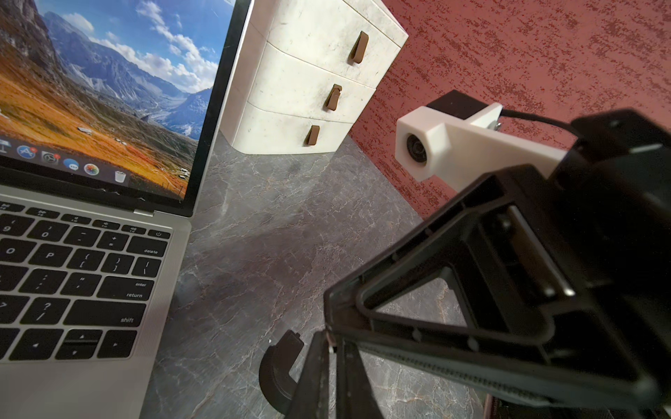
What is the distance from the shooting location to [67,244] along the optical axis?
0.590 ft

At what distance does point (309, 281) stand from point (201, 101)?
0.210 metres

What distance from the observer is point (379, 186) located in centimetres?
57.1

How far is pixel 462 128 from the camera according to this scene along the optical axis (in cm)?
12.4

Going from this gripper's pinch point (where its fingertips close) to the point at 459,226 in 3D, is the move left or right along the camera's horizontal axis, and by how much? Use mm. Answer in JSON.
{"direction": "right", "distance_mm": 46}

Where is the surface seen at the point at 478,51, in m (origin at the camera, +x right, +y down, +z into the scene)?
(0.322, -0.324, 0.518)

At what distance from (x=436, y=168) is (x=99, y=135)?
26.3 cm

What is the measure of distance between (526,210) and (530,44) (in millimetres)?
598

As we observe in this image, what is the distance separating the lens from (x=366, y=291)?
0.286 ft

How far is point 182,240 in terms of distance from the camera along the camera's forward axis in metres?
0.228

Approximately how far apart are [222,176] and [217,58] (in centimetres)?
15.4

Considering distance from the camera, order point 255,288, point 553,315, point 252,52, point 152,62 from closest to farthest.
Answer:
point 553,315, point 152,62, point 255,288, point 252,52

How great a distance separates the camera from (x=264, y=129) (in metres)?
0.363

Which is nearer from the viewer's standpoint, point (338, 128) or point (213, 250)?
point (213, 250)

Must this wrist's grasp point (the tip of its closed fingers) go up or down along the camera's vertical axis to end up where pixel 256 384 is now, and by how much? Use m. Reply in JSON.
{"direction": "down", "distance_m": 0.088}

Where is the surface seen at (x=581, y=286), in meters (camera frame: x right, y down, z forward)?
(0.063, 0.019, 0.059)

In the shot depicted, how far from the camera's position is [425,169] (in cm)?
15.0

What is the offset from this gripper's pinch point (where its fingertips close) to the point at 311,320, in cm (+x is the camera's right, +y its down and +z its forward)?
(-2.4, 6.5, 16.4)

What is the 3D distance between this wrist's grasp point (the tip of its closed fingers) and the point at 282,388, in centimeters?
14.3

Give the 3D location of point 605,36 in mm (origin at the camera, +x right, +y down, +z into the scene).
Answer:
(474, -279, 408)

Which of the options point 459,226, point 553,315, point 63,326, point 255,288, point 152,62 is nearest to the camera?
point 553,315

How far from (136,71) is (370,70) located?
0.348 meters

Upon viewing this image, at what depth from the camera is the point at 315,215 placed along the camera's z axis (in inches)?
14.76

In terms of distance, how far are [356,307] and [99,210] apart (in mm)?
246

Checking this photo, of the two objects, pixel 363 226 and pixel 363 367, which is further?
pixel 363 226

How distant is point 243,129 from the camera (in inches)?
13.81

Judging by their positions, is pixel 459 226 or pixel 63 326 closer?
pixel 459 226
